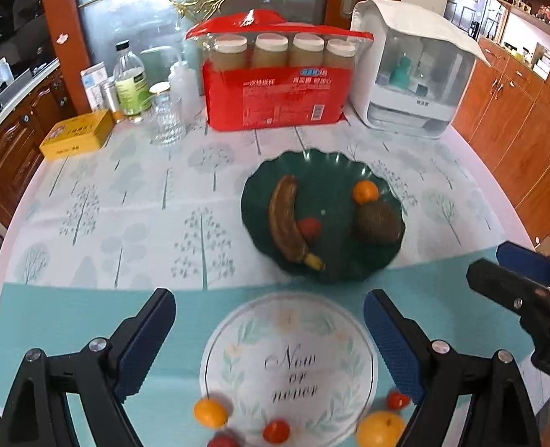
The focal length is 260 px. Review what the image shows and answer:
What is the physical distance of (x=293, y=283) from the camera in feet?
1.030

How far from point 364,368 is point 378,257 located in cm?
14.4

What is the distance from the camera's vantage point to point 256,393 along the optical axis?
235mm

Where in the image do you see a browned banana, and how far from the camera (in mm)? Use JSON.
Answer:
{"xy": [284, 219], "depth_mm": 324}

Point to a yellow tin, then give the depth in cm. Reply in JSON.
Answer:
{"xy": [77, 136], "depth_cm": 40.7}

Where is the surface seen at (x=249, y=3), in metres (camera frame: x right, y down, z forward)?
(-0.054, -0.506, 0.430)

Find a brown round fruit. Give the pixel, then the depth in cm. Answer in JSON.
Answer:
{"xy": [377, 223], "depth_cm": 31.0}

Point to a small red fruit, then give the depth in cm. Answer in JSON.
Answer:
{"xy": [309, 227], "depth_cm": 32.4}

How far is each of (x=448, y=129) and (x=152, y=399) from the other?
2.849ft

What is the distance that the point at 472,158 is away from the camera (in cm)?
51.8

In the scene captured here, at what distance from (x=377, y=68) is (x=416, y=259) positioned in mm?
356

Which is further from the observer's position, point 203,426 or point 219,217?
point 219,217

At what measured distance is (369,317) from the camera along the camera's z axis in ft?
0.347

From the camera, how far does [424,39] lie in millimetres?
348

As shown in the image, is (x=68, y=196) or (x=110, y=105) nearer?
(x=68, y=196)

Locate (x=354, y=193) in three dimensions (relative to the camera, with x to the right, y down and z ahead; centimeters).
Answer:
(12.1, -4.5, 37.6)

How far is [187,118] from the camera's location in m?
0.506

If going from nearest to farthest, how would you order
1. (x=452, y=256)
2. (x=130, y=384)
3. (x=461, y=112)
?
(x=130, y=384)
(x=452, y=256)
(x=461, y=112)

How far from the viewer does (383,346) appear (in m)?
0.088

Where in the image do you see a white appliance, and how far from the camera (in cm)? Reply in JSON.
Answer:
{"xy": [414, 68], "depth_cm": 40.7}

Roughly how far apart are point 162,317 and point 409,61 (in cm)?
57.3

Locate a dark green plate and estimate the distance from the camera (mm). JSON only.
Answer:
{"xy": [335, 172], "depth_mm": 414}

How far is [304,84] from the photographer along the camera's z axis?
413mm
